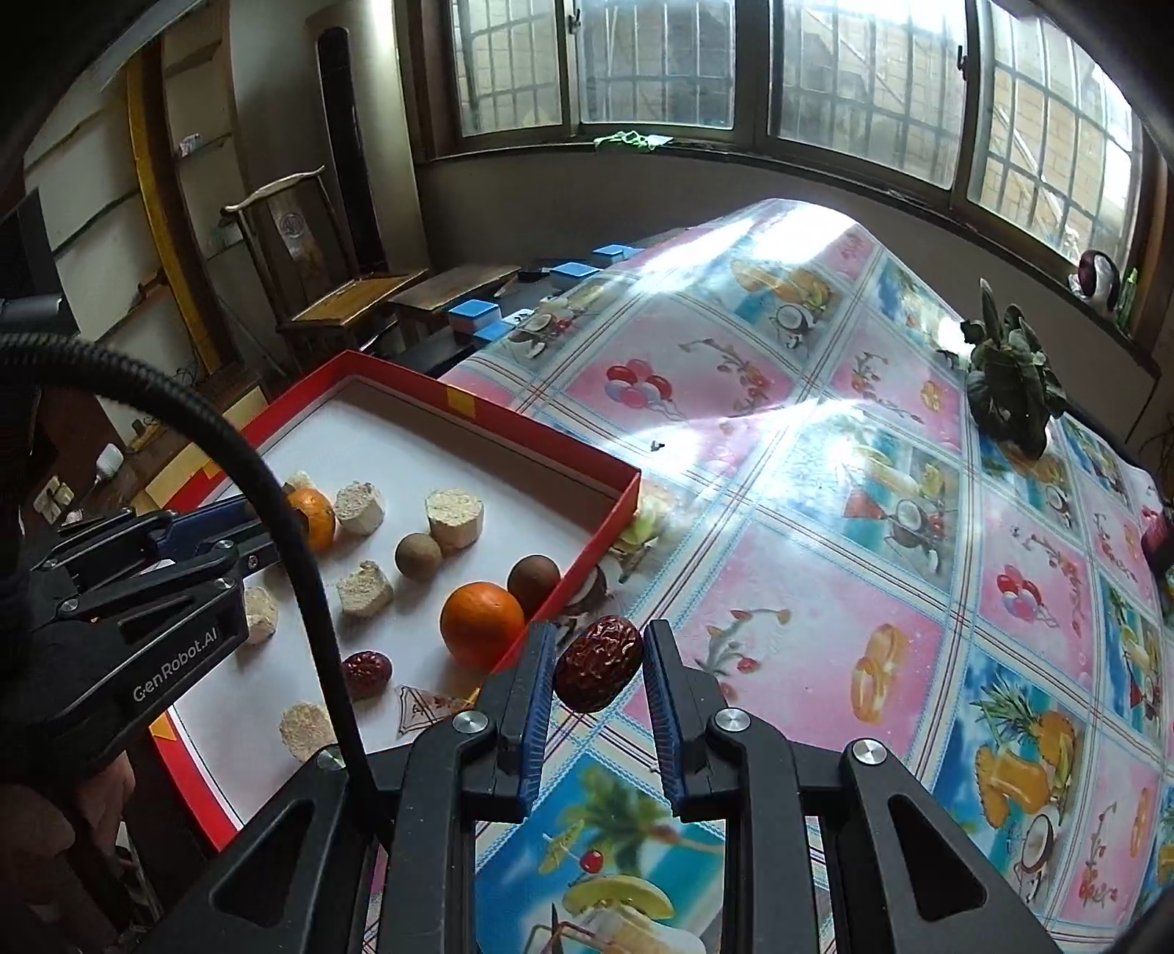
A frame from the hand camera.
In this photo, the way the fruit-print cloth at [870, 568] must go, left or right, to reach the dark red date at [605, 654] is left.
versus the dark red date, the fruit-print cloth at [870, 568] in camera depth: farther
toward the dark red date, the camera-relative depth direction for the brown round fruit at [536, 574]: closer
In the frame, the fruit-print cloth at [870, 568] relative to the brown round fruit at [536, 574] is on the right.
